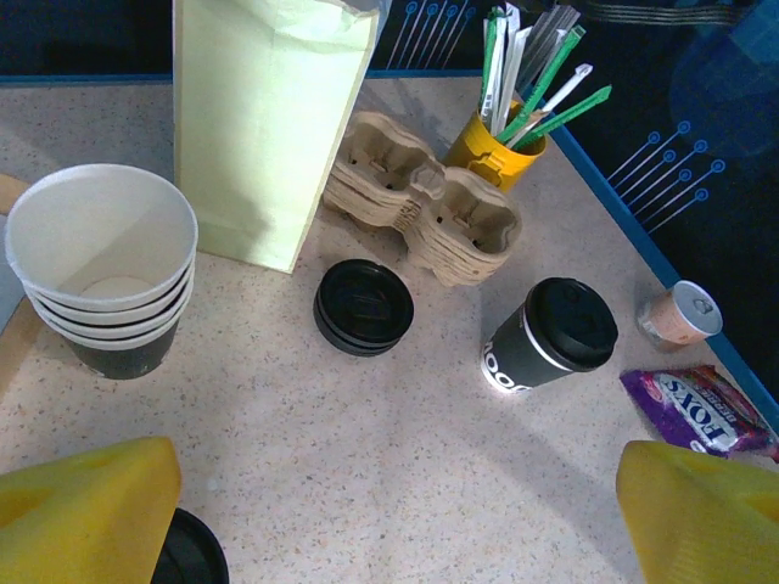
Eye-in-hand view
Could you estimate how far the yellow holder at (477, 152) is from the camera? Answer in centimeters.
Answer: 52.6 cm
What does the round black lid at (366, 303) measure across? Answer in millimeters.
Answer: 88 mm
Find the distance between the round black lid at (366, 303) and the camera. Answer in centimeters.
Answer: 44.7 cm
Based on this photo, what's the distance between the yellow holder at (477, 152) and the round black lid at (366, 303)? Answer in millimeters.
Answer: 219 mm
